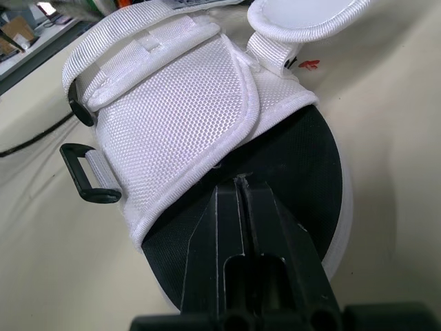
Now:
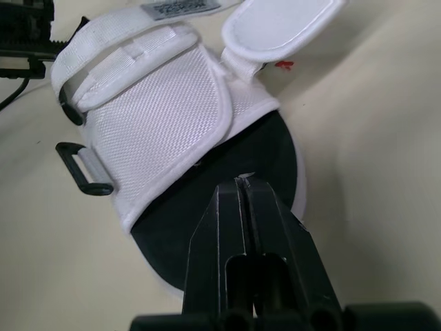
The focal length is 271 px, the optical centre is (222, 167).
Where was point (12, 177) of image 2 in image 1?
[21, 218]
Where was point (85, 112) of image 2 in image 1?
moved
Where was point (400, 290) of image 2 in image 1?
out of view
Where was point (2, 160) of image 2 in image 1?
[12, 201]
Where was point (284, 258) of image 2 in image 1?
on the gripper
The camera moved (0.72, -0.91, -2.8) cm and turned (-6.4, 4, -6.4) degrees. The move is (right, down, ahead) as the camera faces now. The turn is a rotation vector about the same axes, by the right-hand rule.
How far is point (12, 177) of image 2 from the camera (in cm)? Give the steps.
In image 1: (21, 218)
Lens distortion: small
Corrected for the turn = (21, 218) rotated by (6.4, -4, 6.4) degrees = (-11, 165)
Shift in x = -11 - 12 = -23 px
Pixels from centre = -11 - 222 = -233 px
Depth = (focal length * move right - pixels from centre * move ahead) / shift = (271 * 0.72 - (-233) * (-2.8)) / (-23) = (195.12 - 652.4) / (-23) = -457.28 / (-23) = 19.9 cm
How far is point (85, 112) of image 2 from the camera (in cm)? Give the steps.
In image 1: it moved, so can't triangulate
Estimated depth ~ 13.9 cm
